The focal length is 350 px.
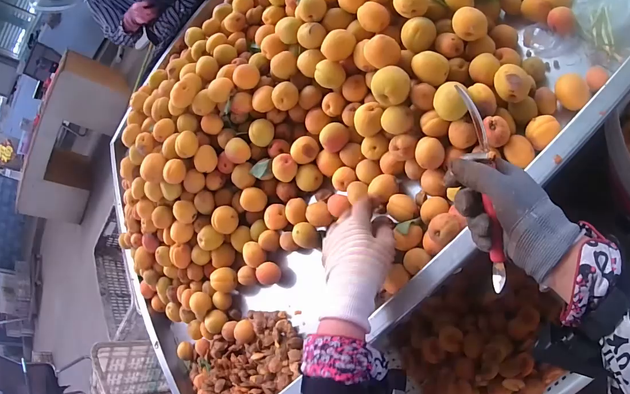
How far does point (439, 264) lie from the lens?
367 millimetres

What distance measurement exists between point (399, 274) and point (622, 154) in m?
0.352

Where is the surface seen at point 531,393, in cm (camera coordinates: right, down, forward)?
(34.6, 32.3, 43.3)

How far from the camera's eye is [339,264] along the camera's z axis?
0.364m

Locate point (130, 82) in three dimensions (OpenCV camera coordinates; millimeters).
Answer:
(-1780, -1099, 2891)

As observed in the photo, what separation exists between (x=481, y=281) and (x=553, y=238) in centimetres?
36.6

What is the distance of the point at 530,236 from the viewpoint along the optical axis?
0.787ft

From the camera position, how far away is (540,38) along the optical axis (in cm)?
38.8

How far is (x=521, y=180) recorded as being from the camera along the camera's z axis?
25.9cm

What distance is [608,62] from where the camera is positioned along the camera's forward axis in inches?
12.71

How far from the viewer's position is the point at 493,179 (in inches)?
10.30

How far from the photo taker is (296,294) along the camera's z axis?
1.775ft

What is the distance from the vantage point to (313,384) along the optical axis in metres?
0.313

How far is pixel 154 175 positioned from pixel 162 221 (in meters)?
0.092

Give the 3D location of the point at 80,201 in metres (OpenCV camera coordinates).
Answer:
(-1.997, -0.020, 2.485)
